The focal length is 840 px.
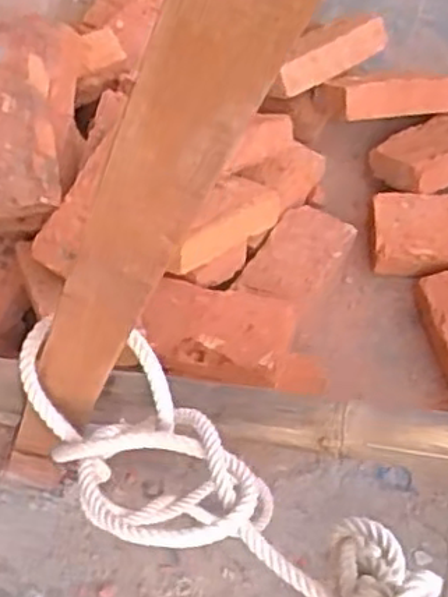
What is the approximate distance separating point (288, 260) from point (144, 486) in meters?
0.344

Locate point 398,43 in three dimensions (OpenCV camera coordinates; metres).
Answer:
(0.261, -0.378, 1.294)

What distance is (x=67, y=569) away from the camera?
94.5 centimetres

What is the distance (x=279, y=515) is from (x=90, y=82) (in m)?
0.617

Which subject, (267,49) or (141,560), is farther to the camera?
(141,560)

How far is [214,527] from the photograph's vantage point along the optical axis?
606 millimetres

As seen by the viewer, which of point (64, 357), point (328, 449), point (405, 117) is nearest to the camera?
point (64, 357)

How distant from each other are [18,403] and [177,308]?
0.752 feet

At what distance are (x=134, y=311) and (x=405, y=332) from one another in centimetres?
56.3

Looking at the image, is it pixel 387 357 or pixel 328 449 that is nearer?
pixel 328 449

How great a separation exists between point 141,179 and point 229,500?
27.8 cm

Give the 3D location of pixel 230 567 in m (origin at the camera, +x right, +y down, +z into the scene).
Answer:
(0.008, 0.304, 0.932)

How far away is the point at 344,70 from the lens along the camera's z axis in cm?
117.8

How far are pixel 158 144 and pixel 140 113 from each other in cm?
1.7

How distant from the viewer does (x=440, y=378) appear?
1.017 meters

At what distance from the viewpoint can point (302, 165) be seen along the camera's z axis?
3.852 feet

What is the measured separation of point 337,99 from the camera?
1189mm

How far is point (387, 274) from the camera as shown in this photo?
110.6cm

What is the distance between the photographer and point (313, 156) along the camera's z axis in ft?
3.844

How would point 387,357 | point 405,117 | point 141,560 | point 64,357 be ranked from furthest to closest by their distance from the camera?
1. point 405,117
2. point 387,357
3. point 141,560
4. point 64,357

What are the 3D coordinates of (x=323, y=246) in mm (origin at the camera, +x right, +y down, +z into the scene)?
(129, -67, 1102)

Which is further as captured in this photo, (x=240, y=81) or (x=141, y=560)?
(x=141, y=560)

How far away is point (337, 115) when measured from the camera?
3.927ft
